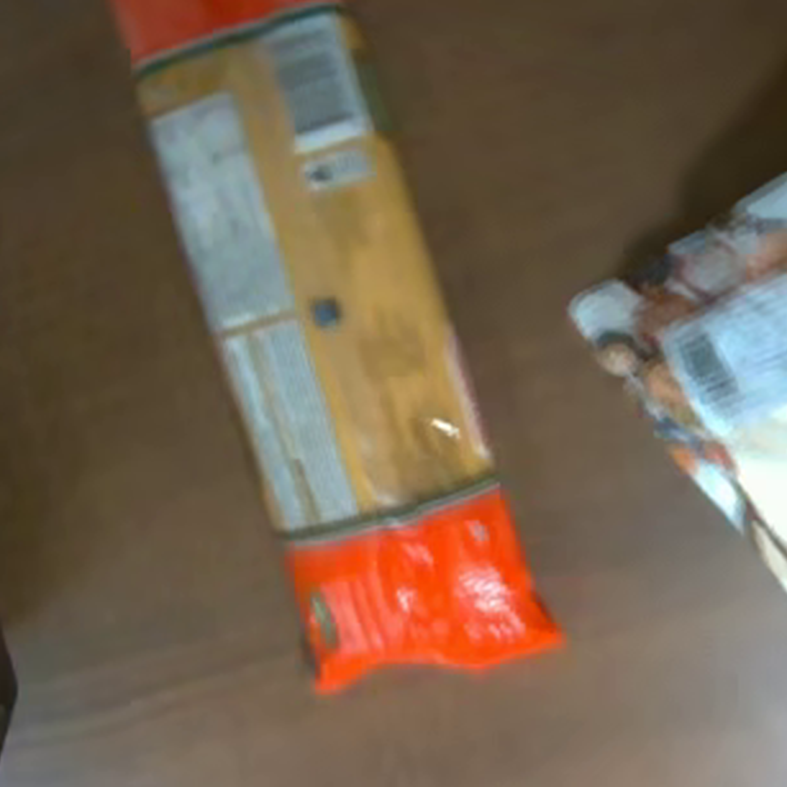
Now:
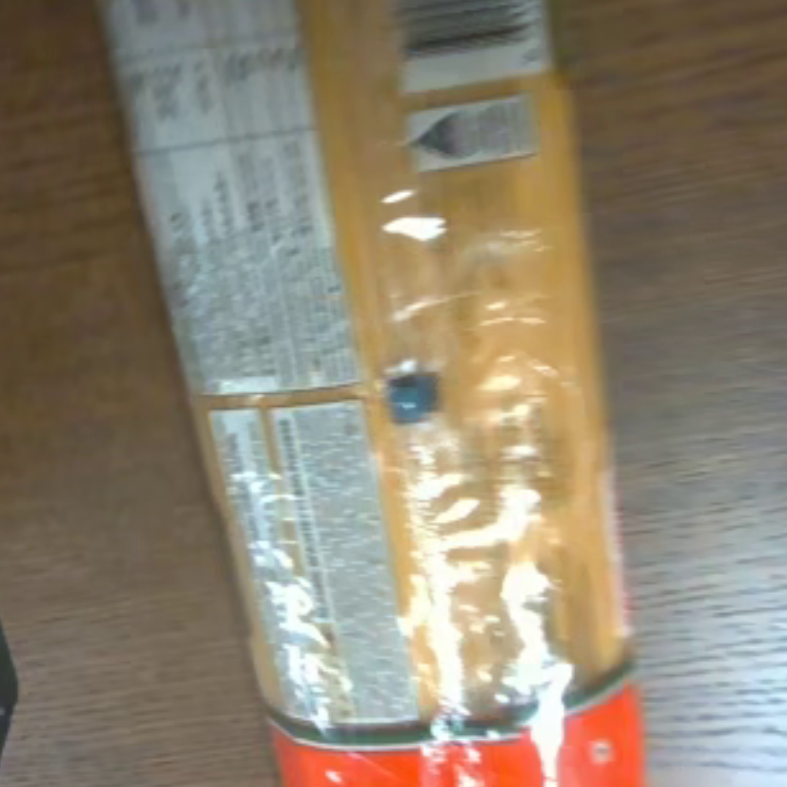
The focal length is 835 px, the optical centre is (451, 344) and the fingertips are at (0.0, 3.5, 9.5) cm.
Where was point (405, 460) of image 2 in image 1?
[326, 349]
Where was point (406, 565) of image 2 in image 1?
[336, 413]
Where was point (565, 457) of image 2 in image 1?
[418, 340]
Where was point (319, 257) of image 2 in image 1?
[267, 245]
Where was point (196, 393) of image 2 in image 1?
[214, 332]
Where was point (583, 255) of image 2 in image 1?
[412, 226]
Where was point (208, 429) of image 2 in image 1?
[223, 352]
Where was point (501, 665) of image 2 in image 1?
[403, 473]
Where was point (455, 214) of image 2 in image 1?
[333, 211]
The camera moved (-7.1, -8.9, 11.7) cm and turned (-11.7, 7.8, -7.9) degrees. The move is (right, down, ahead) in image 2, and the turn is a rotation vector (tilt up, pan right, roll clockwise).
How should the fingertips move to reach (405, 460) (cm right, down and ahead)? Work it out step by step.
In image 1: (326, 349)
Lens distortion: small
Corrected for the turn = (326, 349) rotated by (11.7, -7.8, 7.9) degrees = (215, 147)
Shift in y = 147 - 460 = -313 px
Pixels from centre = 147 - 344 = -197 px
Depth = (focal length * move down - pixels from centre * move ahead) / shift = (835 * (-8.9) - (-197) * 11.7) / (-313) = (-7431.5 - (-2304.9)) / (-313) = -5126.6 / (-313) = 16.4 cm
Right of the camera = (x - centre x) * depth / focal length = (405 - 451) * 16.4 / 835 = -0.9 cm
Down from the camera = (y - centre y) * depth / focal length = (460 - 344) * 16.4 / 835 = 2.3 cm
From the fingertips = (right, down, depth) - fingertips = (-0.9, 2.3, 16.4) - (0.0, 3.5, 9.5) = (-0.9, -1.2, 6.9) cm
Between the fingers? no
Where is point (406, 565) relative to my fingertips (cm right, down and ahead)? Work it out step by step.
In image 1: (336, 413)
Lens distortion: small
Corrected for the turn = (336, 413) rotated by (11.7, -7.8, 7.9) degrees = (219, 216)
Shift in y = 216 - 565 = -349 px
Pixels from centre = 216 - 344 = -128 px
Depth = (focal length * move down - pixels from centre * move ahead) / shift = (835 * (-8.9) - (-128) * 11.7) / (-349) = (-7431.5 - (-1497.6)) / (-349) = -5933.9 / (-349) = 17.0 cm
Right of the camera = (x - centre x) * depth / focal length = (406 - 451) * 17.0 / 835 = -0.9 cm
Down from the camera = (y - centre y) * depth / focal length = (565 - 344) * 17.0 / 835 = 4.5 cm
From the fingertips = (right, down, depth) - fingertips = (-0.9, 4.5, 17.0) - (0.0, 3.5, 9.5) = (-0.9, 1.0, 7.5) cm
Between the fingers? no
